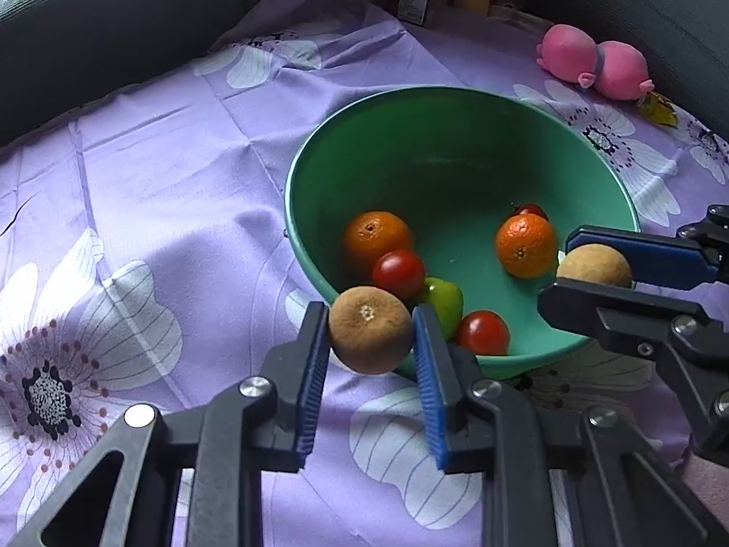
Input: As the camera sees it, on which side, left or right, is the pink plush toy at 614,69 free to be touched without a sideways swipe also catching the small tan fruit at 369,322?
A: right
B: left
Output: A
Input: In a depth visualization where nearer surfaces are drawn brighter, which would appear darker, the pink plush toy at 614,69 or the small tan fruit at 369,322?
A: the small tan fruit
B: the pink plush toy
Output: B
Input: To keep a tool well away from the small tan fruit at 369,322, on which side of the pink plush toy at 614,69 should it wait, left or right in the image?
A: right
B: left
Output: A
Input: If you cropped rows off the top of the photo one at a time, which of the small tan fruit at 369,322 or the pink plush toy at 614,69 would disappear first?
A: the pink plush toy
B: the small tan fruit
Output: A
Input: In a depth map coloured red for near and blue for far, would the small tan fruit at 369,322 be redder than the pink plush toy at 614,69?
A: yes
B: no
Output: A
